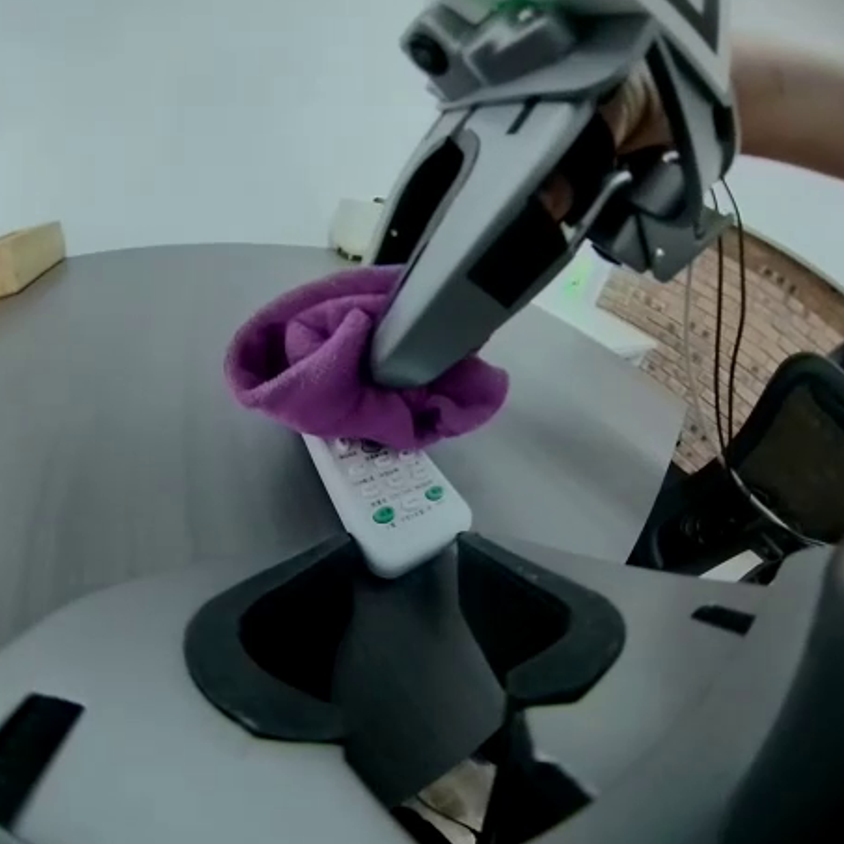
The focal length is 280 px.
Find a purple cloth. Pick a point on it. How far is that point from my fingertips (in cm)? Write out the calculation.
Where the fingertips would meet: at (418, 527), depth ≈ 11.0 cm
Purple cloth: at (295, 362), depth ≈ 10.8 cm
Forward = object depth - fingertip depth = 10.8 - 11.0 = -0.2 cm
Right of the fingertips ≈ -4.9 cm
Down from the fingertips ≈ -6.8 cm
Straight-line distance = √(forward² + right² + down²) = √((-0.2)² + (-4.9)² + (-6.8)²) = 8.4 cm
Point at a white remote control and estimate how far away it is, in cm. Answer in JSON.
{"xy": [395, 502], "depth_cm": 8.6}
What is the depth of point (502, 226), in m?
0.073
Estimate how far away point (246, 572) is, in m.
0.089
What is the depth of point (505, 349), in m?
0.346
